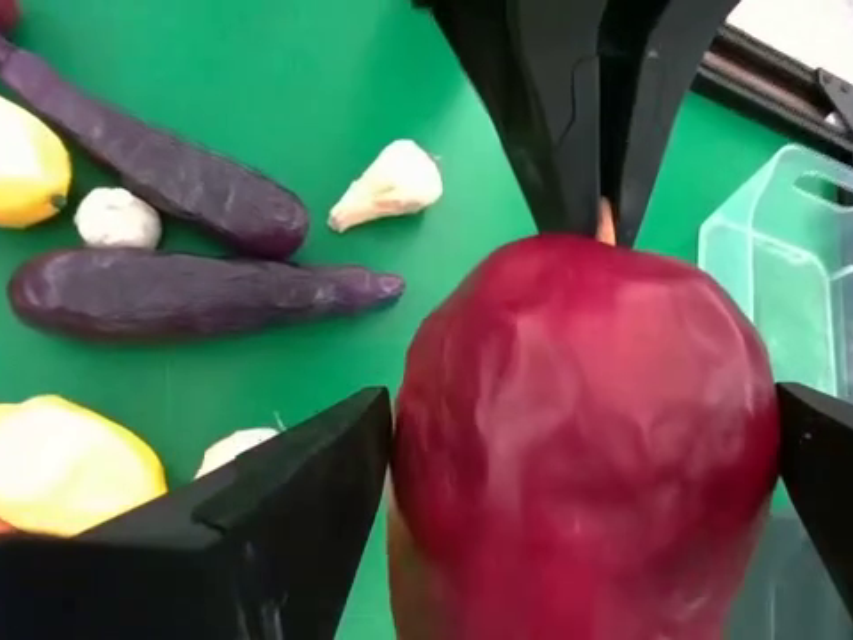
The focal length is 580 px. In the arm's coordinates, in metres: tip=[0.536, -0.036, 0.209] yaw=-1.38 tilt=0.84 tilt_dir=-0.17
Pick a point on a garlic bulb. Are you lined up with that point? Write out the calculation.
Garlic bulb: at (397, 187)
Going straight down, the gripper lands at: (570, 416)
Offset right in the image ≈ -0.013 m
Offset up in the image ≈ 0.173 m
Image right, in the arm's axes = (cos(yaw), sin(yaw)) = (cos(-1.38), sin(-1.38)) = (0.190, -0.982)
Image up, in the arm's axes = (-sin(yaw), cos(yaw)) = (0.982, 0.190)
Move = offset right × image right + offset up × image up = -0.013 × (0.190, -0.982) + 0.173 × (0.982, 0.190) = (0.167, 0.046) m
New position = tip + move = (0.536, -0.036) + (0.167, 0.046) = (0.703, 0.010) m
Length of the move = √(0.167² + 0.046²) = 0.173 m
Lined up (within 0.02 m)? 0.173 ≥ 0.02, so no
